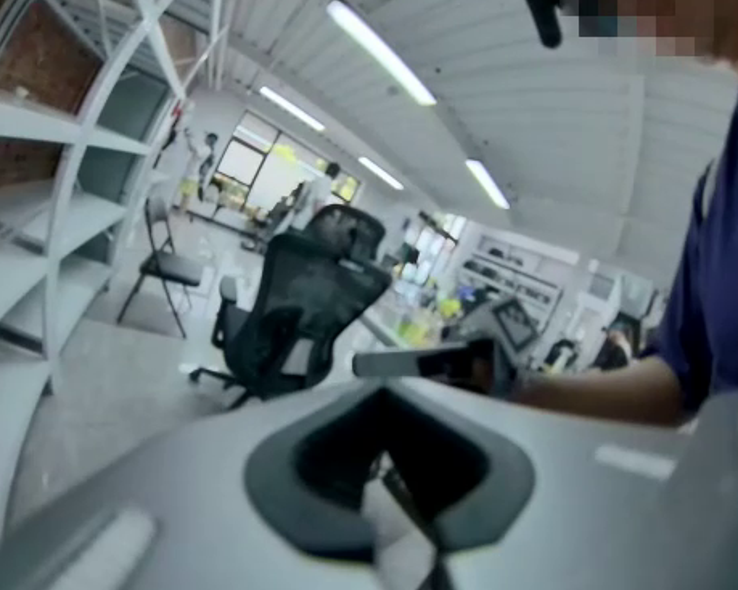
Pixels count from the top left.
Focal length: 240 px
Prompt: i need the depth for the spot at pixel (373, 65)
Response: 1834 millimeters from the camera.

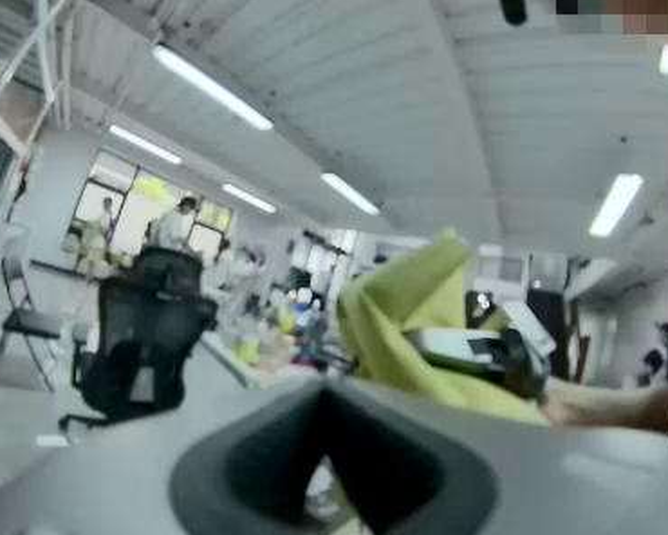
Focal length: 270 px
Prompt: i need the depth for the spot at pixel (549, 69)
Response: 1213 millimeters from the camera.

